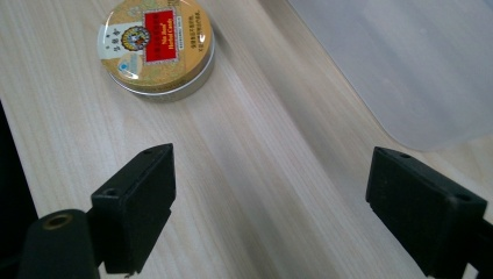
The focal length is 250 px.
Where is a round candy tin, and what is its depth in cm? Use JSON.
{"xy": [156, 35], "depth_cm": 15.5}
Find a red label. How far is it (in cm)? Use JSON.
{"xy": [159, 20], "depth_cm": 15.8}
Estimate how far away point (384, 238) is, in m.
0.143
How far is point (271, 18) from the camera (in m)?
0.183
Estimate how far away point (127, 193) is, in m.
0.065
